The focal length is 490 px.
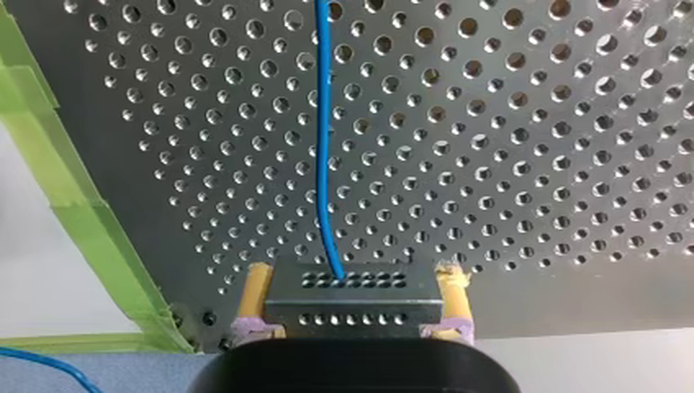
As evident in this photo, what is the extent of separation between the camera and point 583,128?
25.3cm

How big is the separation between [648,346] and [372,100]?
25.2 centimetres

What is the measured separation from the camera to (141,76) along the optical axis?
269mm

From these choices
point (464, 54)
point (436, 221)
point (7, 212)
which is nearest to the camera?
point (464, 54)

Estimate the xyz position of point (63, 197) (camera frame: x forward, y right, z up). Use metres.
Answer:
(0.322, -0.186, 0.009)

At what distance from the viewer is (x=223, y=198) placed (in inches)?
12.13

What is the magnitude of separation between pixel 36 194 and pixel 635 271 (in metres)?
0.381

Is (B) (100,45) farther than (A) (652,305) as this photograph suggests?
No

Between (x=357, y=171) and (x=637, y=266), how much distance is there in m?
0.177

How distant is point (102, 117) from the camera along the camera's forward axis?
0.285 metres

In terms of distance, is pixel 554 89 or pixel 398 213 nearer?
pixel 554 89

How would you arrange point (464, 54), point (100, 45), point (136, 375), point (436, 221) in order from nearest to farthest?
point (464, 54) → point (100, 45) → point (436, 221) → point (136, 375)

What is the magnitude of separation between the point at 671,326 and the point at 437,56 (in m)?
0.237

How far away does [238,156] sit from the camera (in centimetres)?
28.8

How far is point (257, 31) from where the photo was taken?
0.245 metres

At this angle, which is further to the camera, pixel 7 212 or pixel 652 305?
pixel 7 212

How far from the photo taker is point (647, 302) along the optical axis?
31.1cm

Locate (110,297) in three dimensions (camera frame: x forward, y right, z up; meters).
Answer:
(0.375, -0.181, -0.066)

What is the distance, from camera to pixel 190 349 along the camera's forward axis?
397 mm

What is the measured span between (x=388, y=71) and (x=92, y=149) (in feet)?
0.609

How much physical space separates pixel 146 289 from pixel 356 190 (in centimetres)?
18.4

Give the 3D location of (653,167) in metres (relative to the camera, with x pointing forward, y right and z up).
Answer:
(0.260, 0.160, 0.022)

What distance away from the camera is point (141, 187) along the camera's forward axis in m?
0.311
